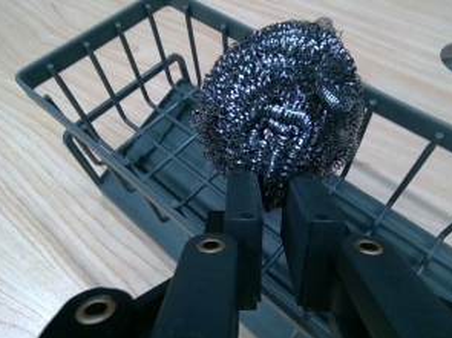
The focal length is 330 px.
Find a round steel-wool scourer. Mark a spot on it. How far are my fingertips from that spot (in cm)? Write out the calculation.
Where the fingertips would meet: at (269, 202), depth ≈ 11.2 cm
Round steel-wool scourer: at (281, 106), depth ≈ 10.4 cm
Forward = object depth − fingertip depth = 10.4 − 11.2 = -0.8 cm
Right of the fingertips ≈ 0.3 cm
Down from the fingertips ≈ -3.1 cm
Distance = √(forward² + right² + down²) = √((-0.8)² + 0.3² + (-3.1)²) = 3.2 cm
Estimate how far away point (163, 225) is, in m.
0.198
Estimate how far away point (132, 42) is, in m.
0.316
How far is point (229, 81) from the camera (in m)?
0.110
